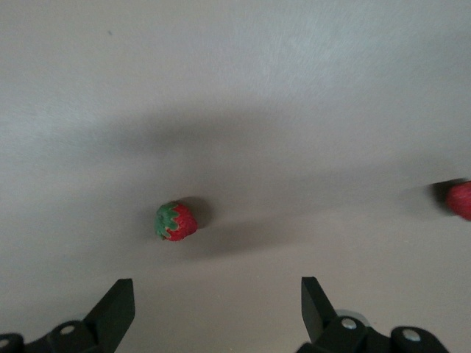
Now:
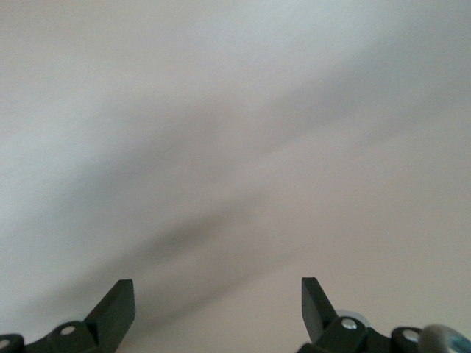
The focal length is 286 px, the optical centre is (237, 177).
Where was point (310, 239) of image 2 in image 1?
[37, 311]
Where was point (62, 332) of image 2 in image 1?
on the gripper
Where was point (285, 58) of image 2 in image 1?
[1, 106]
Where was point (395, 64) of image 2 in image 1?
[131, 148]
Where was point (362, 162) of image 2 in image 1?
[95, 244]
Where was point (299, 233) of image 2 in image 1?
[23, 301]
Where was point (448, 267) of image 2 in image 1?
out of view
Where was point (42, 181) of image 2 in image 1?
out of view
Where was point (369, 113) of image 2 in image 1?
[101, 193]
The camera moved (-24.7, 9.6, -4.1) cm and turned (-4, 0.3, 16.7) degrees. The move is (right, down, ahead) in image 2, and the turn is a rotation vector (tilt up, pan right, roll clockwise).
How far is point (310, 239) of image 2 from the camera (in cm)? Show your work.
Match in image 1: (37, 311)
Lens distortion: small
Without the rotation = (37, 311) rotated by (4, -0.3, -16.7) degrees = (85, 338)
Shift in x = 85 − 310 = -225 px
Pixels from centre = 85 − 237 = -152 px
Depth = (focal length × move right − pixels from centre × move ahead) / shift = (286 × (-24.7) − (-152) × (-4.1)) / (-225) = (-7064.2 − 623.2) / (-225) = -7687.4 / (-225) = 34.2 cm
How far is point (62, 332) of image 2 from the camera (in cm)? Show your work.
Match in image 1: it moves with the camera, so can't triangulate
Depth by eye ≈ 10.1 cm
